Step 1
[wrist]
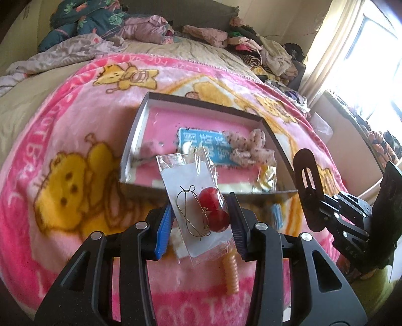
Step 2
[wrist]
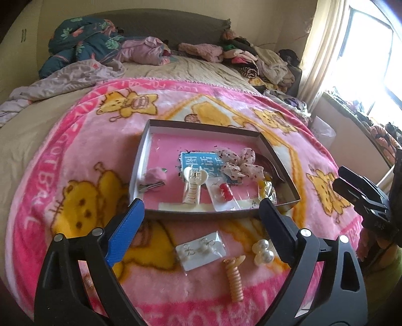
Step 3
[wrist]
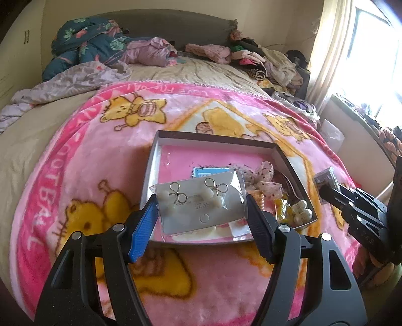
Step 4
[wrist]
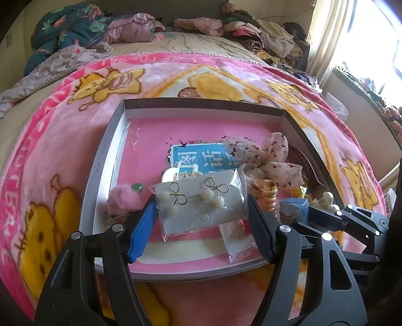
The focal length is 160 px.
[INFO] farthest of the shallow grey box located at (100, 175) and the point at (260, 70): The point at (260, 70).
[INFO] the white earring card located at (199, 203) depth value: 10.6 cm.
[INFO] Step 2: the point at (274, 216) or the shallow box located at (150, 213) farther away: The shallow box located at (150, 213).
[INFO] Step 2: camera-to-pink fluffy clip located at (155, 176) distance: 23.3 cm.
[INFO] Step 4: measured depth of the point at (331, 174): 22.3 cm.
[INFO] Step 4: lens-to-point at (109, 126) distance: 17.2 cm.
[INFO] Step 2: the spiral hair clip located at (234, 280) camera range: 16.4 cm.
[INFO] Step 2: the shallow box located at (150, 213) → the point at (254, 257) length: 17.7 cm.
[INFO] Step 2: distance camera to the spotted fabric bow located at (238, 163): 31.2 cm.
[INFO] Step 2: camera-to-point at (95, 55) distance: 70.8 cm.
